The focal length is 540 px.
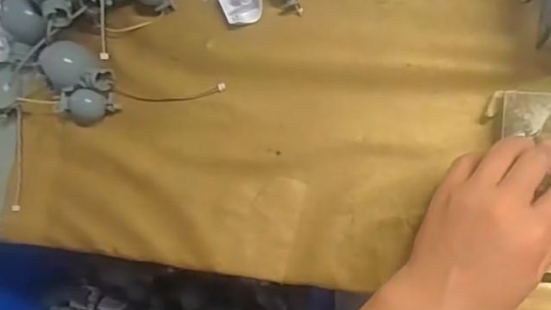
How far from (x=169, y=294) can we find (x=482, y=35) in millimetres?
535

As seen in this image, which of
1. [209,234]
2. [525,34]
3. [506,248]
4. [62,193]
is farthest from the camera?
[62,193]

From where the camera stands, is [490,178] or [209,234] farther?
[209,234]

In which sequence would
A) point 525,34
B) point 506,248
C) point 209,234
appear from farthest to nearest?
point 209,234, point 525,34, point 506,248

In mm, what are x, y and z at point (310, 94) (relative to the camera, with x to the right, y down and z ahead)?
(27, -45, 396)

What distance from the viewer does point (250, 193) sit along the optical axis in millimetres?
406

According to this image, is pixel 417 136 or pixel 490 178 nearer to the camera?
pixel 490 178

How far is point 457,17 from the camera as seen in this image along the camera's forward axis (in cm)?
36.5

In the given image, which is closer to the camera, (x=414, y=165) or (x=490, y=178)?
(x=490, y=178)

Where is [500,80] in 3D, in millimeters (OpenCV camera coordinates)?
(158, -52, 353)

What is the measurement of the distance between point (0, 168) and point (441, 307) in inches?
14.54

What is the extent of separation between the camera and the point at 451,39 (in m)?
0.36

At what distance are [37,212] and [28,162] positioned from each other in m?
0.04

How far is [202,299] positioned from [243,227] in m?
0.34

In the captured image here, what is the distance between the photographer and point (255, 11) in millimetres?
413

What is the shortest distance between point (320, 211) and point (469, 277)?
138 mm

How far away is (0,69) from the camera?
0.49 metres

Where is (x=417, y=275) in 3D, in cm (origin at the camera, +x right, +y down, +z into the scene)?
(7.8, 6.6, 28.5)

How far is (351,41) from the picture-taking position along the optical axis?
38.6 centimetres

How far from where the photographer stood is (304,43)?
0.40 metres

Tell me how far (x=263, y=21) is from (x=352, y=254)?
0.19 meters

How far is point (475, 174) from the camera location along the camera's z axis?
0.935ft

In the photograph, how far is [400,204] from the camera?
1.204 ft
